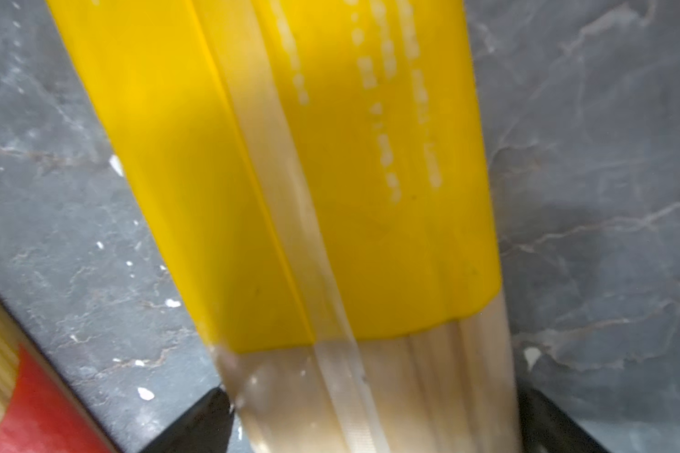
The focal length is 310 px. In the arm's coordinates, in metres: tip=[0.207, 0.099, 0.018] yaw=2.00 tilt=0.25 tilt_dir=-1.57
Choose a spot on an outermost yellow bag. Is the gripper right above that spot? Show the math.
Outermost yellow bag: pixel (277, 79)
Going straight down, the gripper lands at: (373, 402)
Gap right in the image: about -0.013 m
Gap up in the image: about 0.084 m
Image right, in the arm's axes = (cos(yaw), sin(yaw)) = (cos(2.00), sin(2.00)) = (-0.416, 0.909)
Image up, in the arm's axes = (-sin(yaw), cos(yaw)) = (-0.909, -0.416)
Move = gap right * image right + gap up * image up = -0.013 * (-0.416, 0.909) + 0.084 * (-0.909, -0.416) = (-0.071, -0.047) m
New position = tip + move = (0.207, 0.099) + (-0.071, -0.047) = (0.136, 0.052) m
Distance to move = sqrt((-0.071)^2 + (-0.047)^2) = 0.085 m
Lined up (within 0.02 m)? 0.085 >= 0.02, so no
